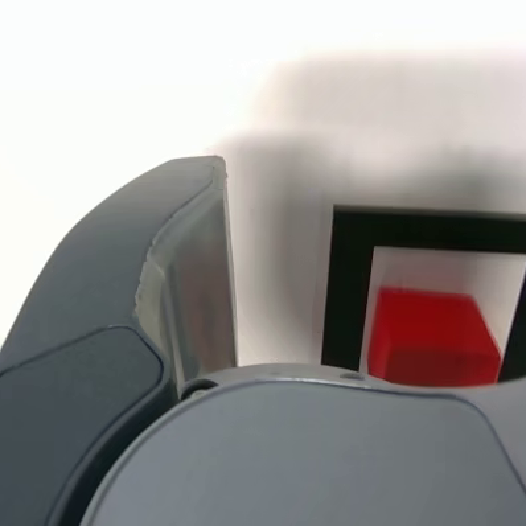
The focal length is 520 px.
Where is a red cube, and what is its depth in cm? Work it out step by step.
Position in the image: (430, 337)
Endpoints: (372, 333), (496, 345)
Span in pixels = sqrt((496 - 372)^2 + (345 - 333)^2) = 125 px
Physical span ≈ 4.6 cm
Distance = focal length * physical span / span in pixels = 520 * 4.6 / 125 = 19.1 cm
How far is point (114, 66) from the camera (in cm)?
20.3
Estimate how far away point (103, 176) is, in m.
0.224
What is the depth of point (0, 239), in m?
0.246
